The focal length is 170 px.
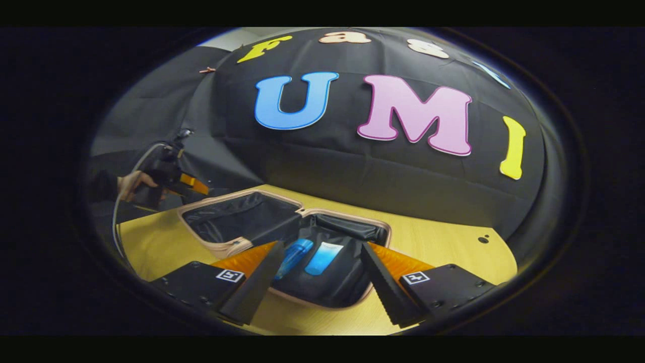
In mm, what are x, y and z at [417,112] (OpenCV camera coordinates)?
(298, -262, 386)

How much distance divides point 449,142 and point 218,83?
86.0 cm

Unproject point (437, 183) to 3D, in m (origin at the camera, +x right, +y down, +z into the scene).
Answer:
(0.389, -0.007, 0.442)

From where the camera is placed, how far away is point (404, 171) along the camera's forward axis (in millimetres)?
472

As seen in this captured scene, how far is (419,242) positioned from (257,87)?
764 millimetres

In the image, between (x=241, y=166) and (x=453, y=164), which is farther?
(x=241, y=166)

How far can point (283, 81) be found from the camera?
16.09 inches

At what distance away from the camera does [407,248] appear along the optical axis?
0.361 metres

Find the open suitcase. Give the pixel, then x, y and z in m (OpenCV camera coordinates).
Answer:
[347, 218], at (0.060, 0.090, 0.379)

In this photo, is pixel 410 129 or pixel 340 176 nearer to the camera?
pixel 410 129

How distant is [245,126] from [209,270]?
568mm

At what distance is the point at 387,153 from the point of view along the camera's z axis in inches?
18.54

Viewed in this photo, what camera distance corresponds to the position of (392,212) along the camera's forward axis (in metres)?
0.553

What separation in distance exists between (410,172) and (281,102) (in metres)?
0.502

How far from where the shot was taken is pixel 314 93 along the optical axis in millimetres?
434

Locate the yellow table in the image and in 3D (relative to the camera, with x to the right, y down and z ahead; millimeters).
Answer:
(443, 242), at (395, 211, 381)

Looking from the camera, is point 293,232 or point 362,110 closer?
point 293,232

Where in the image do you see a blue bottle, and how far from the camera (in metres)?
(295, 250), 0.283 metres

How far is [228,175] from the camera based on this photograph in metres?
0.591

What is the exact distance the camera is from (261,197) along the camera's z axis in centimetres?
46.6

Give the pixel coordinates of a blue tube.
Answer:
[322, 250]
